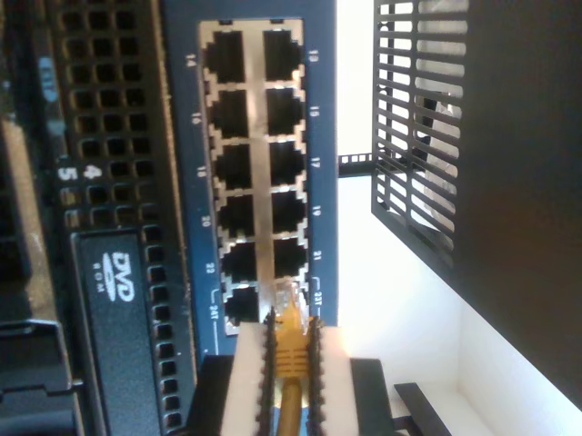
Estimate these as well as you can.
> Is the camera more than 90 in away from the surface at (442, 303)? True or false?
True.
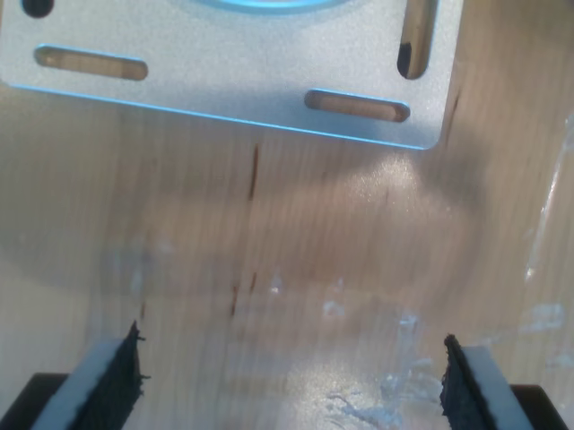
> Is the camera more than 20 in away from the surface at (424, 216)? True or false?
False.
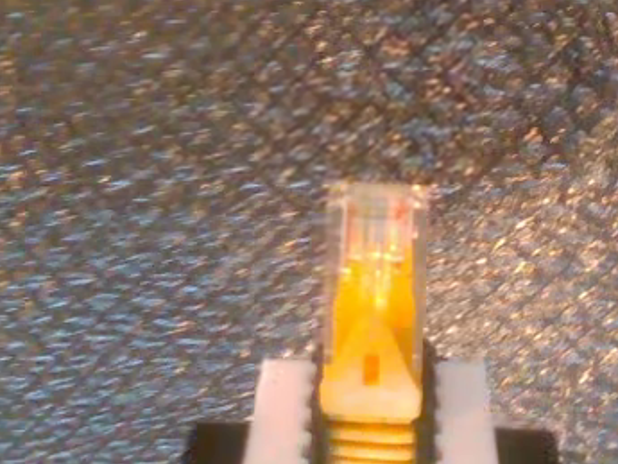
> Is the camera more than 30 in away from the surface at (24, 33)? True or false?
False.
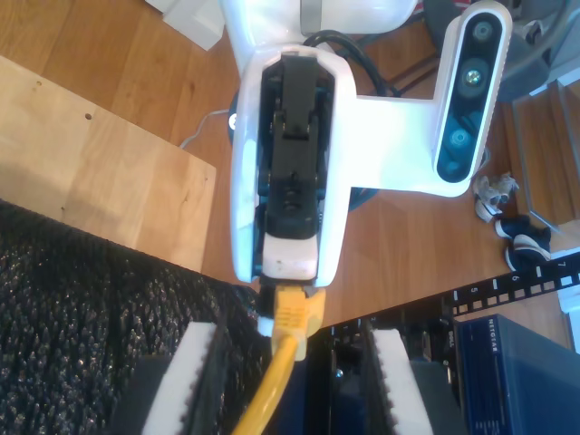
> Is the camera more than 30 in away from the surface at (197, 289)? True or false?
False.
